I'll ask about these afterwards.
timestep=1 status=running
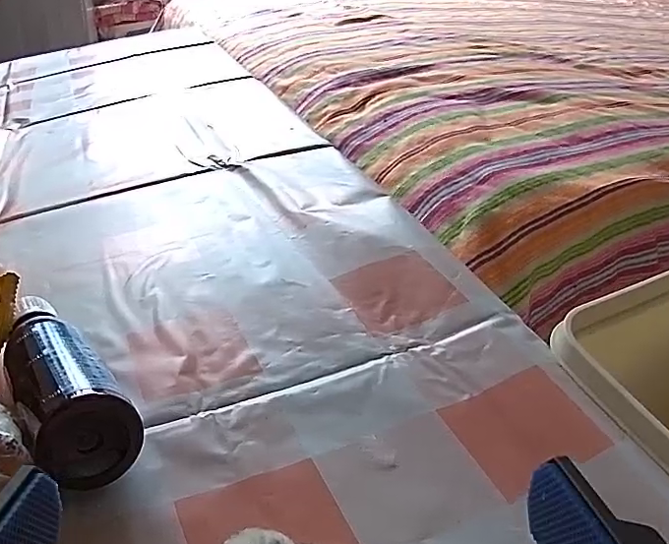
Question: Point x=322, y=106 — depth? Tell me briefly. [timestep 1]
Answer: The camera is separated from point x=322, y=106 by 61.5 centimetres.

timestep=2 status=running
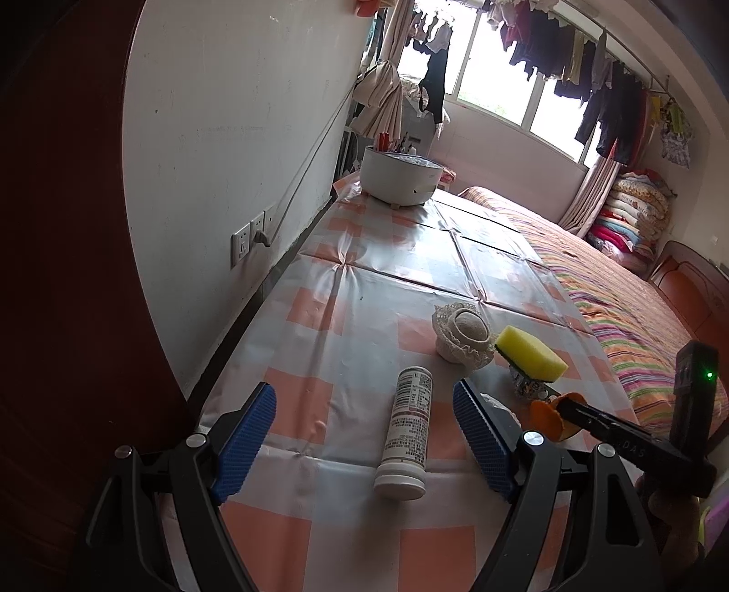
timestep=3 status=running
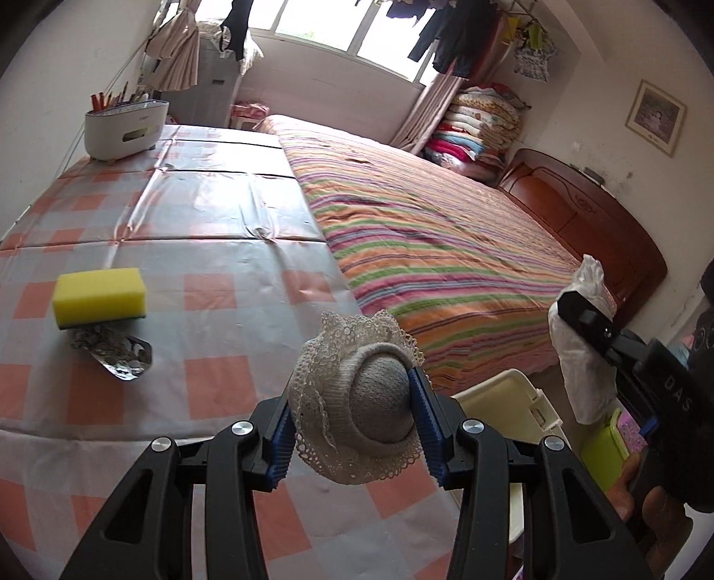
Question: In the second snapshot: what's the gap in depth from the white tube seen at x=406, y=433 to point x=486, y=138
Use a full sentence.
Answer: Depth-wise, point x=486, y=138 exceeds the white tube seen at x=406, y=433 by 190.0 centimetres.

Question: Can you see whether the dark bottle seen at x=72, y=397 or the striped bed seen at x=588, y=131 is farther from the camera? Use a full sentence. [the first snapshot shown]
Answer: Of the dark bottle seen at x=72, y=397 and the striped bed seen at x=588, y=131, the camera is farther from the striped bed.

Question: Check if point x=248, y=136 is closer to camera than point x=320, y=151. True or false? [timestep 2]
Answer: True.

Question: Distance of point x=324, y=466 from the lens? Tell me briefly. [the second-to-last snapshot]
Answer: In camera coordinates, point x=324, y=466 has a depth of 16.3 centimetres.

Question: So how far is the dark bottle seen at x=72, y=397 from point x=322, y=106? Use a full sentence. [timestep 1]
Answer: As the crow flies, the dark bottle seen at x=72, y=397 to point x=322, y=106 is 48.1 centimetres.

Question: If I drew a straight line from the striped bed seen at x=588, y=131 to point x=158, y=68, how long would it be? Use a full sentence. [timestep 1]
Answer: Measured point to point, the striped bed seen at x=588, y=131 and point x=158, y=68 are 55.4 centimetres apart.

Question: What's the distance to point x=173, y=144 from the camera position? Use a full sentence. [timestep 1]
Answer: The estimated depth of point x=173, y=144 from the camera is 51.8 centimetres.

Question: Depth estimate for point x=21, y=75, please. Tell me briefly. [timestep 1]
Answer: Point x=21, y=75 lies at roughly 82.6 centimetres from the camera.

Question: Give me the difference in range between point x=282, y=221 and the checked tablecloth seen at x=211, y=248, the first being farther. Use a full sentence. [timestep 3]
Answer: Depth-wise, point x=282, y=221 exceeds the checked tablecloth seen at x=211, y=248 by 10.5 centimetres.

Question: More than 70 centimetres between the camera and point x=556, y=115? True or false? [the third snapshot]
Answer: True.

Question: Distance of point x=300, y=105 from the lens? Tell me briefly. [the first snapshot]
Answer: Point x=300, y=105 is at a depth of 64.7 centimetres.

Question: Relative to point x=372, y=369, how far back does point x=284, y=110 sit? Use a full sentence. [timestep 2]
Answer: Point x=284, y=110 is farther from the camera than point x=372, y=369 by 32.3 centimetres.

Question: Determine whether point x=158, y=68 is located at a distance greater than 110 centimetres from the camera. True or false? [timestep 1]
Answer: False.

